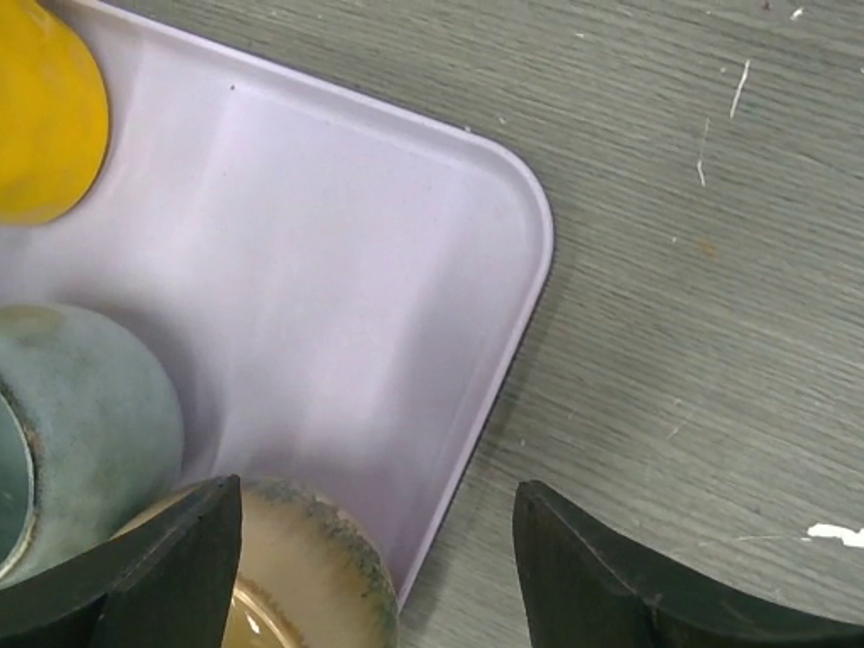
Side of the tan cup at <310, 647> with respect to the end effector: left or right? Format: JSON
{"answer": "left"}
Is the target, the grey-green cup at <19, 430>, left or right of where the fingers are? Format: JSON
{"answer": "left"}
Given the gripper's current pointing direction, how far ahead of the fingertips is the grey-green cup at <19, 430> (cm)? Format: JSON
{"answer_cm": 3.3}
